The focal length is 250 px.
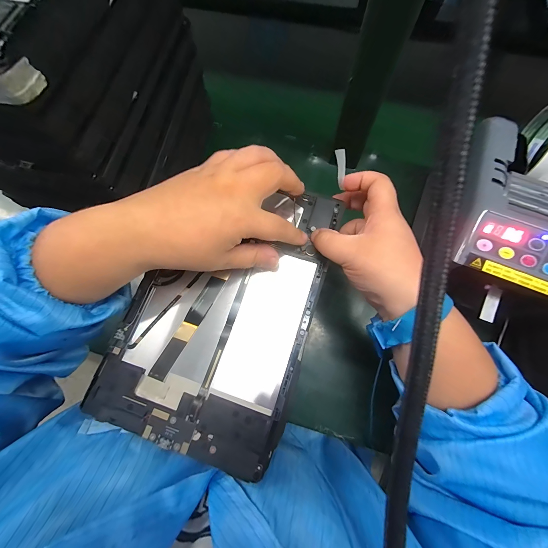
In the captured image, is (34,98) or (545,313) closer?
(34,98)

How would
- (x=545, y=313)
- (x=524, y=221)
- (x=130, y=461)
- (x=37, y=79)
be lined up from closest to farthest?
(x=37, y=79), (x=130, y=461), (x=524, y=221), (x=545, y=313)

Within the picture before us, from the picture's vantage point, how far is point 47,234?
0.171 meters

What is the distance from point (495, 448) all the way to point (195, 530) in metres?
0.205

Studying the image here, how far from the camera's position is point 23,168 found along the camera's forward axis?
21.1cm

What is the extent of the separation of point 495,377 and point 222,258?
213 millimetres

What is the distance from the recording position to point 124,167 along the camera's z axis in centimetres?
23.2

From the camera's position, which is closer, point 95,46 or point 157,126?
point 95,46

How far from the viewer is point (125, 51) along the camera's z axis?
21.1 cm

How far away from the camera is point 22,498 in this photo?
0.459 feet

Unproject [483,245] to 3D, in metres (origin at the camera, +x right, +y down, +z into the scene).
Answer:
(0.167, -0.023, 0.204)

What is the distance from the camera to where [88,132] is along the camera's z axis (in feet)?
0.627

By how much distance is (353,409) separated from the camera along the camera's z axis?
292mm

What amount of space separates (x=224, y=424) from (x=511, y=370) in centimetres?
21.1

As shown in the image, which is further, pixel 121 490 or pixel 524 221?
pixel 524 221

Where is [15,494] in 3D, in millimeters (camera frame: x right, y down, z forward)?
(-144, 123, 142)

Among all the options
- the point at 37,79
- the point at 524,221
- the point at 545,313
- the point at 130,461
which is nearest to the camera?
the point at 37,79

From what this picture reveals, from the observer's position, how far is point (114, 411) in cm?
19.4

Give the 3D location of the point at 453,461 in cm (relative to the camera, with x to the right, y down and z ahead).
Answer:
(12.5, 13.1, 17.7)

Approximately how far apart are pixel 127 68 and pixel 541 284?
1.249ft

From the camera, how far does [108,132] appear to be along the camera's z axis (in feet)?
0.689

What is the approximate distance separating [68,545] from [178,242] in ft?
0.533

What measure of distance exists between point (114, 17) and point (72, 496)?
323mm
